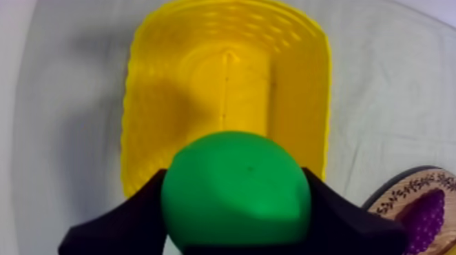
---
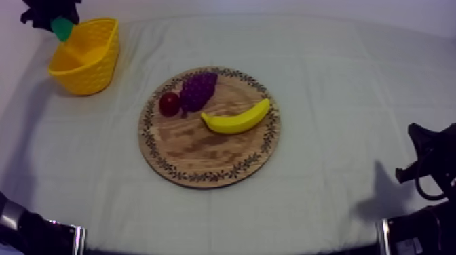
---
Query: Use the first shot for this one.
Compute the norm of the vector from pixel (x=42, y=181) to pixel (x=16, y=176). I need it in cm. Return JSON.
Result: {"estimate_cm": 6.1}
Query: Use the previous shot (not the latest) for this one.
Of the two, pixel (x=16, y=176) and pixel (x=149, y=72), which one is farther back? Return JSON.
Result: {"estimate": "pixel (x=16, y=176)"}
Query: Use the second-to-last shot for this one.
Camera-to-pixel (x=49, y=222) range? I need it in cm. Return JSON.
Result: {"estimate_cm": 33.0}
